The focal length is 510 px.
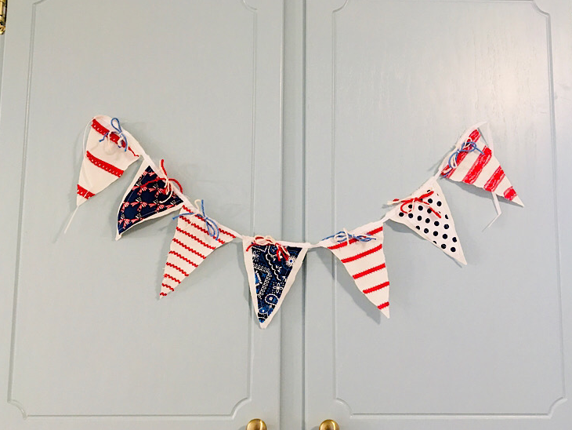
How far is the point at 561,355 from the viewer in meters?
1.05

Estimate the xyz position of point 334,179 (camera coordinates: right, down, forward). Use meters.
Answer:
(0.10, -0.08, 1.08)

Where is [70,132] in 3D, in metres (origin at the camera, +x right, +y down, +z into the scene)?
(-0.45, -0.17, 1.09)

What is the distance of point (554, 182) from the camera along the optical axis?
3.59 feet

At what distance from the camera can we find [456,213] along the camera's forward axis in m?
1.09

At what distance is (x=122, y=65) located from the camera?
43.6 inches

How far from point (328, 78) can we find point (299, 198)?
267 millimetres

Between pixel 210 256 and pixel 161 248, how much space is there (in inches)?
4.0

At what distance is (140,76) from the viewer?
110cm

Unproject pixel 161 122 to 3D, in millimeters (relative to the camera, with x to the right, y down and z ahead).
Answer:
(-263, -195, 1095)

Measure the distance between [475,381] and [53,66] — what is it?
3.60ft

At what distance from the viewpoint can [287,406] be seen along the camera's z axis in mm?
1052

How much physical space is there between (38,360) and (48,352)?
2cm

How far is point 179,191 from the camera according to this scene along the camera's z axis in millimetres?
1069

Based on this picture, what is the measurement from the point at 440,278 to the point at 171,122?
65 centimetres

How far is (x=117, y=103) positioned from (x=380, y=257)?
2.09ft

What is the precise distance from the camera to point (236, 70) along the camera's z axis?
3.63 feet

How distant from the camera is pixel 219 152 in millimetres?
1088
